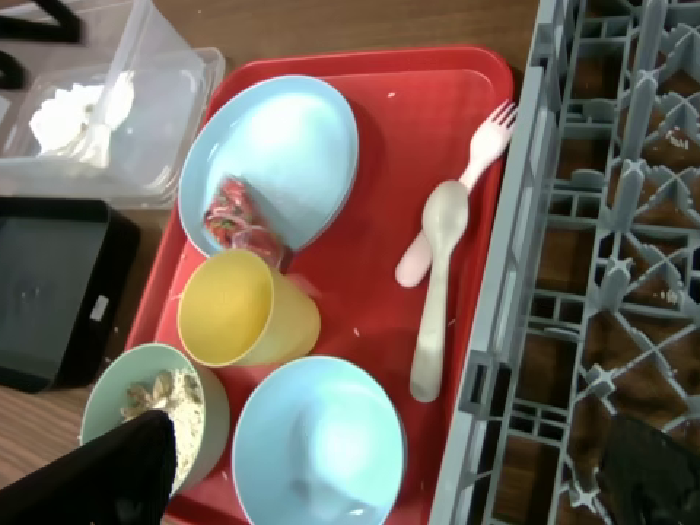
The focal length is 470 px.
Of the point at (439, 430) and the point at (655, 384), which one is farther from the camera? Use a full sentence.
Of the point at (655, 384) and the point at (439, 430), the one with the larger depth is the point at (439, 430).
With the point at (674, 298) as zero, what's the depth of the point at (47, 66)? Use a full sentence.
Behind the point at (674, 298), at a greater camera distance, sits the point at (47, 66), by 35.0 cm.
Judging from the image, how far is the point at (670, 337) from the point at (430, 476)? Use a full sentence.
The vector from the point at (670, 337) to the point at (430, 476) has a length of 17.3 cm.
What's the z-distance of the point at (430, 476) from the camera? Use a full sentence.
The z-distance from the camera to the point at (430, 476) is 30.8 cm.
